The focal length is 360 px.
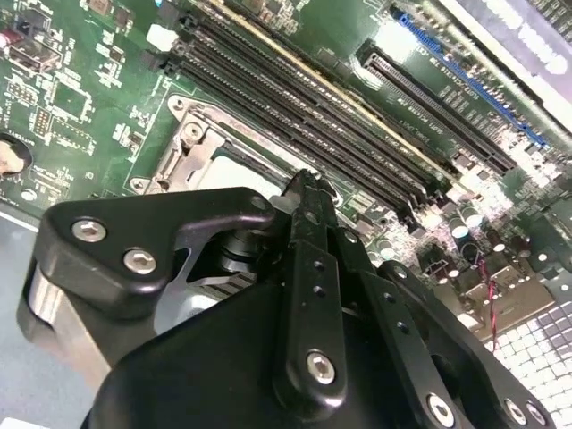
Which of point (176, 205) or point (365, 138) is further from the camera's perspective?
point (365, 138)

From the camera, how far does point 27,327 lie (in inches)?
3.04

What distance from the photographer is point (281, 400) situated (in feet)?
0.198

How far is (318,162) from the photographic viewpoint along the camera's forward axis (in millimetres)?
180

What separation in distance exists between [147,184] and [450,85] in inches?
6.28

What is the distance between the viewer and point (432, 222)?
0.177m

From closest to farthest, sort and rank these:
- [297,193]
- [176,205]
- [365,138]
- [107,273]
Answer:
1. [107,273]
2. [176,205]
3. [297,193]
4. [365,138]

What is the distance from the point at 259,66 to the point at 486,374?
0.445 feet

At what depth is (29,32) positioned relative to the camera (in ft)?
0.491

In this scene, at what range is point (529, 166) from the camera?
0.575 feet

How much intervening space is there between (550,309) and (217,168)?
0.187m

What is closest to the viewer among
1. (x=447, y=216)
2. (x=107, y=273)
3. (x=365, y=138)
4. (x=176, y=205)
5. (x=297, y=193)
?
(x=107, y=273)

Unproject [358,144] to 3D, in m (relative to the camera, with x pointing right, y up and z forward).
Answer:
(0.037, 0.034, 0.174)

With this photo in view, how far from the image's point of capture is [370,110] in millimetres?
162

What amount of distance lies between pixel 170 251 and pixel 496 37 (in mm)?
88

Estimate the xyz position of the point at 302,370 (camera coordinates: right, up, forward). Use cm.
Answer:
(0.3, -2.7, 6.0)

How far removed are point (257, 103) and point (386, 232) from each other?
104 millimetres

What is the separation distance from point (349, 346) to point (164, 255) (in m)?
0.046

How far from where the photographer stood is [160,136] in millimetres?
179

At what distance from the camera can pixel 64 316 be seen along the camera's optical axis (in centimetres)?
6.8

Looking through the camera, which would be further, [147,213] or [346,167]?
[346,167]

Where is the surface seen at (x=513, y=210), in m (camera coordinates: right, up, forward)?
(0.125, 0.001, 0.191)

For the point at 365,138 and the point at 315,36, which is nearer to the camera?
the point at 315,36
